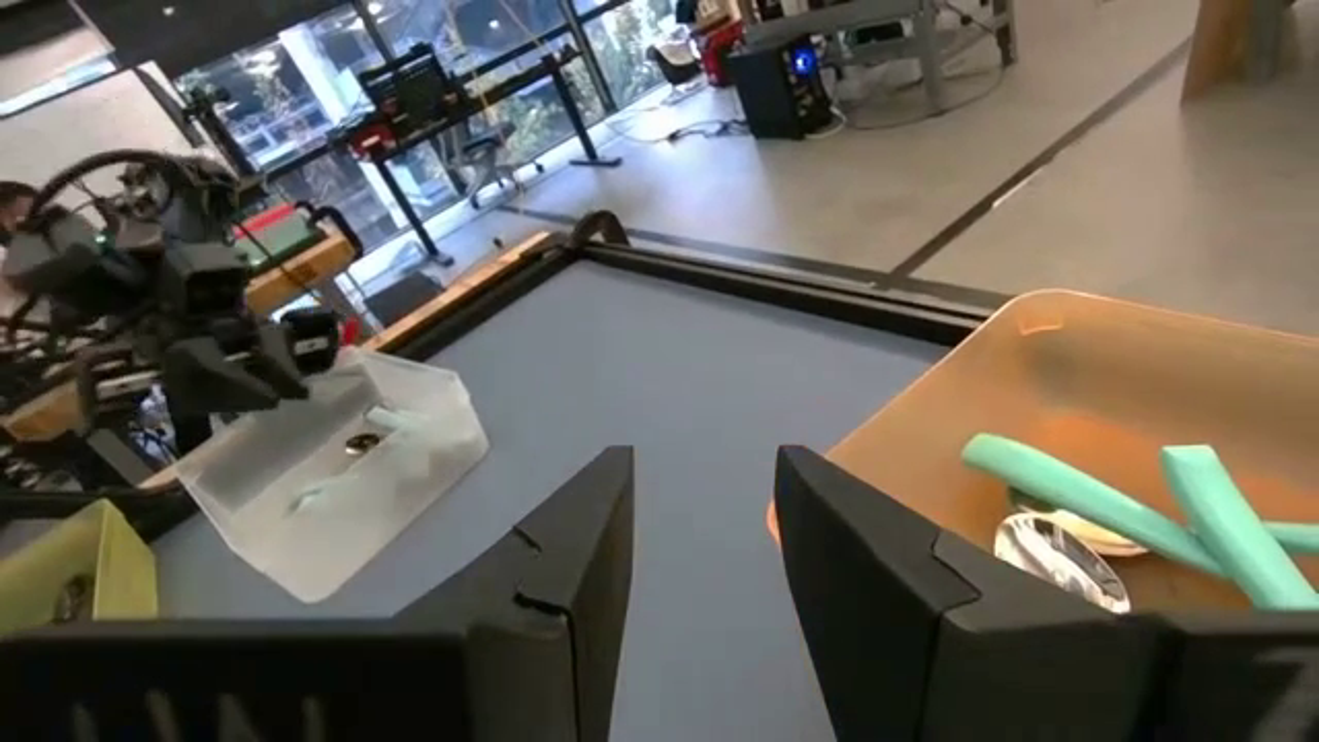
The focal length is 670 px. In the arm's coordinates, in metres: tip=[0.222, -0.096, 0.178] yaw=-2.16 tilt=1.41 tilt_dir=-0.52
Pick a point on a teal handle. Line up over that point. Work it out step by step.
Teal handle: pixel (1252, 557)
Spot straight below the gripper: below the image
Gap right in the image ≈ 0.141 m
Gap up in the image ≈ 0.076 m
Image right, in the arm's axes = (cos(yaw), sin(yaw)) = (cos(-2.16), sin(-2.16)) = (-0.556, -0.831)
Image up, in the arm's axes = (-sin(yaw), cos(yaw)) = (0.831, -0.556)
Move = gap right × image right + gap up × image up = 0.141 × (-0.556, -0.831) + 0.076 × (0.831, -0.556) = (-0.015, -0.159) m
Target = tip + move = (0.222, -0.096) + (-0.015, -0.159) = (0.207, -0.255) m
Length of the move = √((-0.015)² + (-0.159)²) = 0.160 m
Already lined up (within 0.02 m)? 0.160 ≥ 0.02, so no
